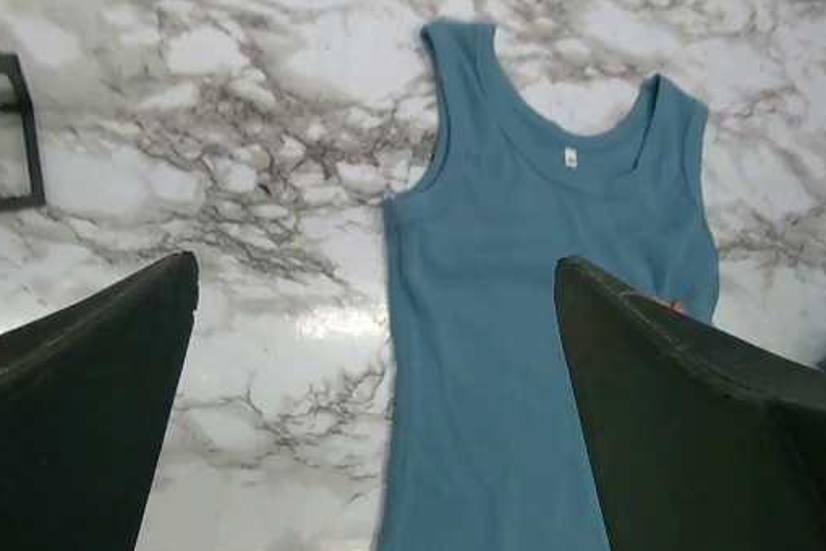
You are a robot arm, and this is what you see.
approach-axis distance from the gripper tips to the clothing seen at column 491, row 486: 4.4 centimeters
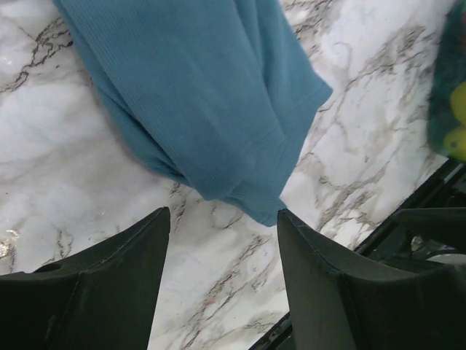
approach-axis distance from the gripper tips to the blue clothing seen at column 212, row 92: 6.9 centimeters
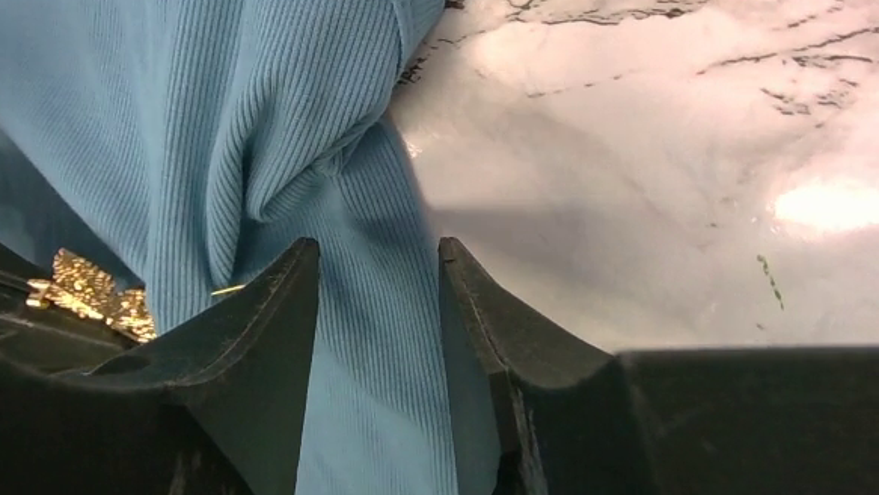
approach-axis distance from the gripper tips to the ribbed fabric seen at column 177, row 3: 4.8 centimeters
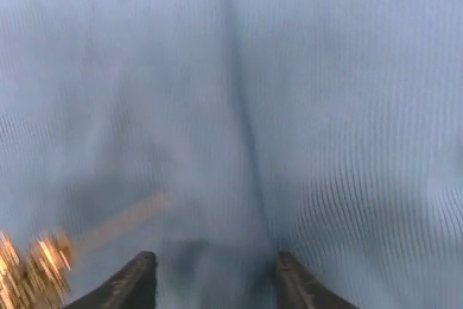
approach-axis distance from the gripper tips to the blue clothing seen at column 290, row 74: 3.3 centimeters
